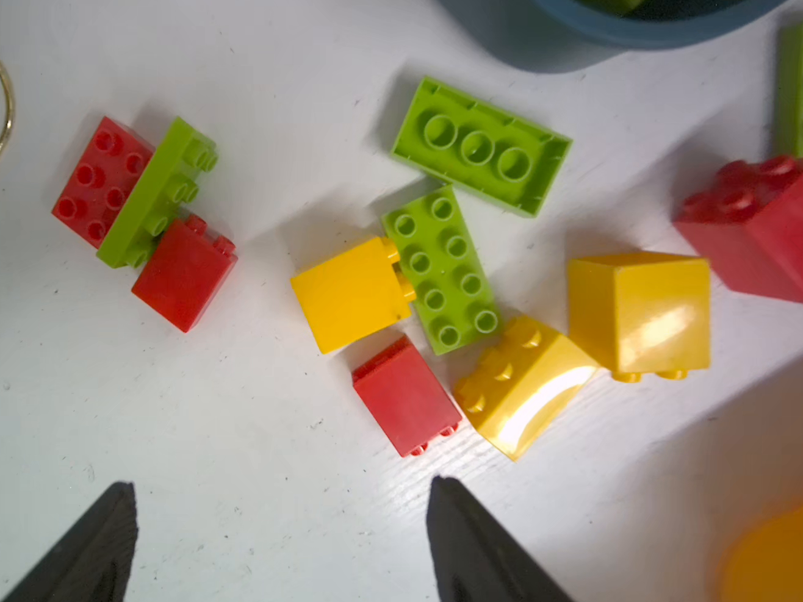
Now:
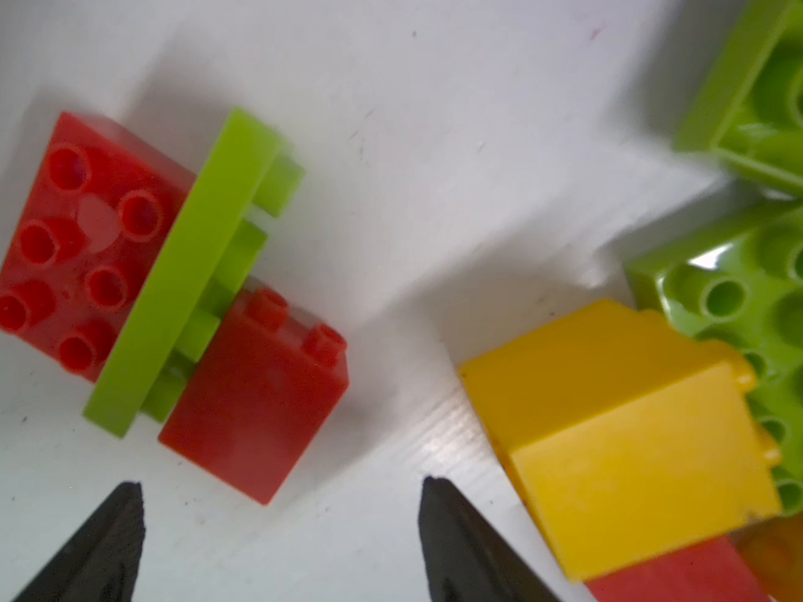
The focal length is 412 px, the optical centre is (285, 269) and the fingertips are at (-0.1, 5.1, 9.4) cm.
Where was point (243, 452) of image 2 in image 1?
[175, 300]
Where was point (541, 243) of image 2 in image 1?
[338, 203]
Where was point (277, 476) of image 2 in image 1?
[192, 315]
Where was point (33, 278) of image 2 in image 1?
[80, 193]
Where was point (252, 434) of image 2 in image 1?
[181, 289]
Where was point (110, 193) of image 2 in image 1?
[121, 154]
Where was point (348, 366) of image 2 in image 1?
[236, 259]
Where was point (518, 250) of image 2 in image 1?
[327, 206]
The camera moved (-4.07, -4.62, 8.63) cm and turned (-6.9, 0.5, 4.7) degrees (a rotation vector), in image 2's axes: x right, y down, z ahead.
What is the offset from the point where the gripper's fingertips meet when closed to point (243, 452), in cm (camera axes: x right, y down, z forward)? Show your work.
In image 1: (175, 300)
Lens distortion: small
Corrected for the turn = (175, 300) rotated by (6.9, -0.5, -4.7) degrees = (172, 259)
Disparity in y = 259 - 452 = -193 px
Pixels from centre = 259 - 269 = -10 px
Depth = (focal length · move down - pixels from centre · move ahead) / disparity = (412 · (-4.62) - (-10) · 8.63) / (-193) = (-1903.44 - (-86.3)) / (-193) = -1817.14 / (-193) = 9.4 cm
Right of the camera ≈ -0.9 cm
Down from the camera ≈ 3.9 cm
From the fingertips = (right, down, depth) - fingertips = (-0.9, 3.9, 9.4) - (-0.1, 5.1, 9.4) = (-0.8, -1.2, 0.0) cm
Would the fingertips close on that exact spot? maybe
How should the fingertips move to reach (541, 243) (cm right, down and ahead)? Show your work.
In image 1: (338, 203)
Lens distortion: small
Corrected for the turn = (338, 203) rotated by (6.9, -0.5, -4.7) degrees = (328, 147)
Disparity in x = 328 - 541 = -213 px
Pixels from centre = 328 - 285 = 43 px
Depth = (focal length · move right - pixels from centre · move ahead) / disparity = (412 · (-4.07) - 43 · 8.63) / (-213) = (-1676.84 - 371.09) / (-213) = -2047.93 / (-213) = 9.6 cm
Right of the camera = (x - centre x) · depth / focal length = (541 - 285) · 9.6 / 412 = 6.0 cm
Down from the camera = (y - centre y) · depth / focal length = (243 - 269) · 9.6 / 412 = -0.6 cm
From the fingertips = (right, down, depth) - fingertips = (6.0, -0.6, 9.6) - (-0.1, 5.1, 9.4) = (6.1, -5.7, 0.2) cm
Would the fingertips close on that exact spot? no
